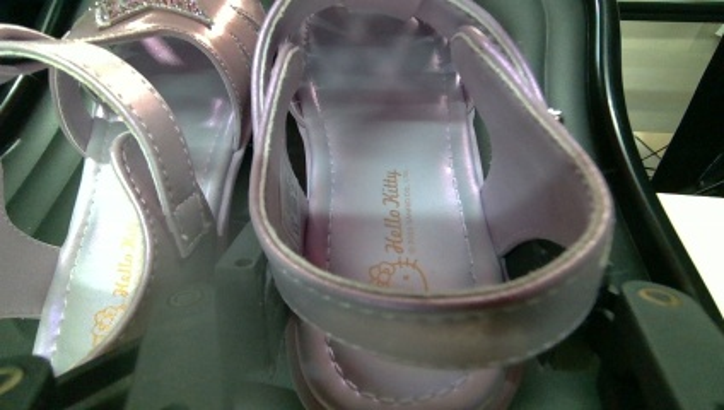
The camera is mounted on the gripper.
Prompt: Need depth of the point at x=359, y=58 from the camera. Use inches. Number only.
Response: 5.5

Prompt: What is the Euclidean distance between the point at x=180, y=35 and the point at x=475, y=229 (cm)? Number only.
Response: 11.1

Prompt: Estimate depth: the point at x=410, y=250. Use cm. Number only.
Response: 10.1

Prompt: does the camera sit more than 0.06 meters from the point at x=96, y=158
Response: Yes

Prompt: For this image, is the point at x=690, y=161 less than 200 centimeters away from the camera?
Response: Yes

